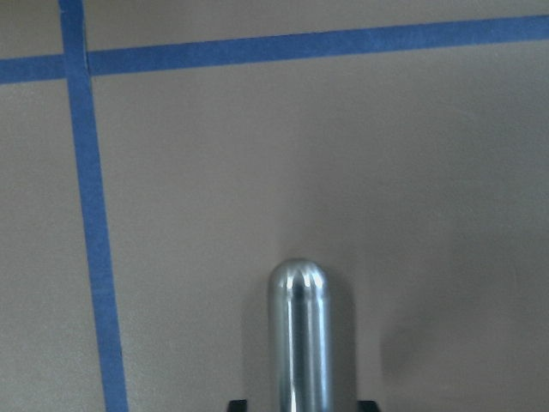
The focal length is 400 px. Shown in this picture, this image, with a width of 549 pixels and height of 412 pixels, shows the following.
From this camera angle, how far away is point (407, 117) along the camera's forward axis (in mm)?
162

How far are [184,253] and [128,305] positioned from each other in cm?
3.3

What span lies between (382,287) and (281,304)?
4.3 centimetres

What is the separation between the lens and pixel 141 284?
0.549 ft

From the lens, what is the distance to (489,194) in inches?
6.46

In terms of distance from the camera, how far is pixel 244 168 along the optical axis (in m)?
0.163

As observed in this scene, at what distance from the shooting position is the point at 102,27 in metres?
0.160

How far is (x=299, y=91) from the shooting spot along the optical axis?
161mm

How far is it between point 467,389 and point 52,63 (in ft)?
0.721

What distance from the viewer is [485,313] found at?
16.8cm

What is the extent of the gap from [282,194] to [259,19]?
0.071m

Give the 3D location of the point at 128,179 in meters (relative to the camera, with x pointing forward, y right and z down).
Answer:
(0.164, -0.060, -0.012)

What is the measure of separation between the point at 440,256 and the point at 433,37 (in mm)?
89

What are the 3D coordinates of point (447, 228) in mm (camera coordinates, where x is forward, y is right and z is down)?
(165, 71, 8)

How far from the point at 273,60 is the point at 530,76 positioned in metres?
0.104

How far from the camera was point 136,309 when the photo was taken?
168 millimetres

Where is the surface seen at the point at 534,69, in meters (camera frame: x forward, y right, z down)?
(0.160, 0.105, -0.056)

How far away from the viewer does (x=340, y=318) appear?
168 millimetres
